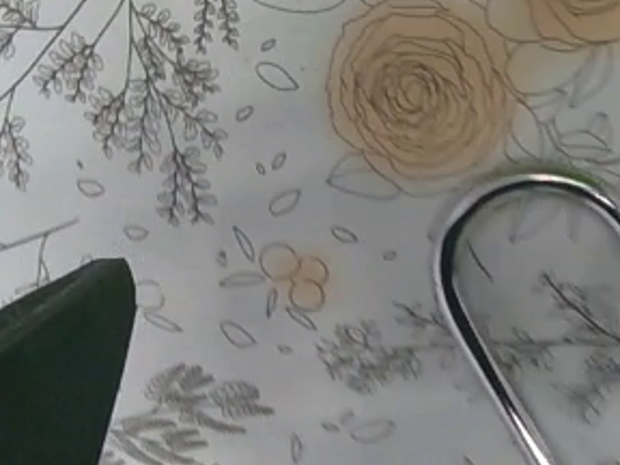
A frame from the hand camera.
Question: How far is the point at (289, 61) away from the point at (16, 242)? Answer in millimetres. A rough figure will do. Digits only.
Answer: 90

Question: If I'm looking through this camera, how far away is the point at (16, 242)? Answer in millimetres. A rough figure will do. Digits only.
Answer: 220

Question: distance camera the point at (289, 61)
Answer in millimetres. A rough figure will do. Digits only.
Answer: 178

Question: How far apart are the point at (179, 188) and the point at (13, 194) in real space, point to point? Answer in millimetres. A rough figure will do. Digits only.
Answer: 47

